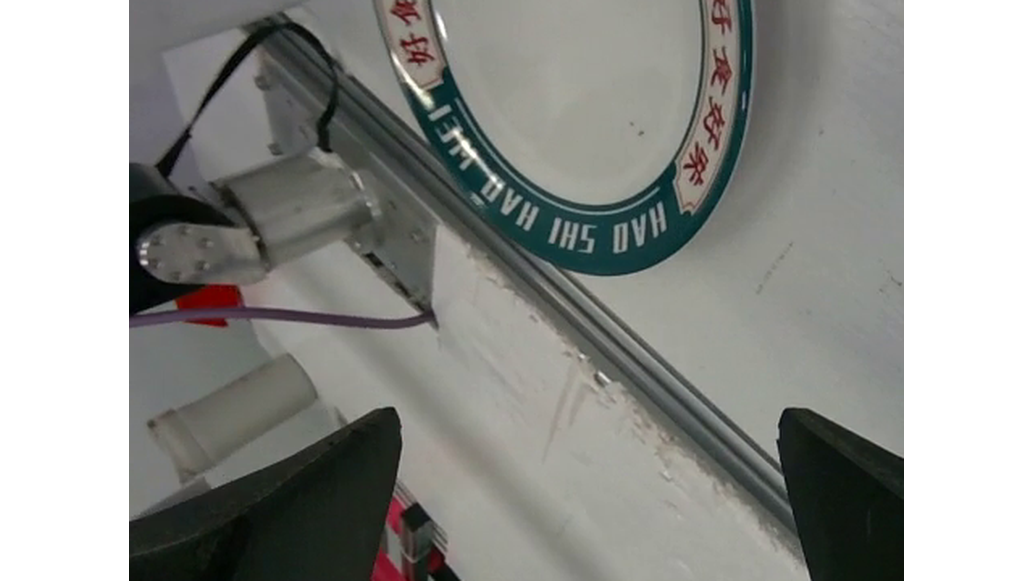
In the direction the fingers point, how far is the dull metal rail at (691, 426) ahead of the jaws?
around 3.7 in
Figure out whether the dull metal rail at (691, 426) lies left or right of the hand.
right
